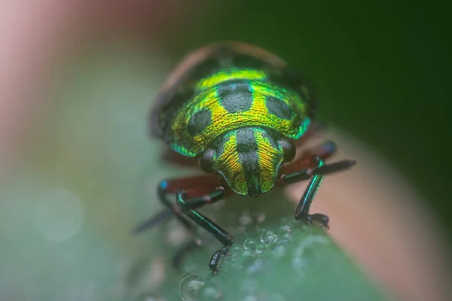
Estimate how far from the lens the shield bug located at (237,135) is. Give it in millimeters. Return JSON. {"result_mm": 36}
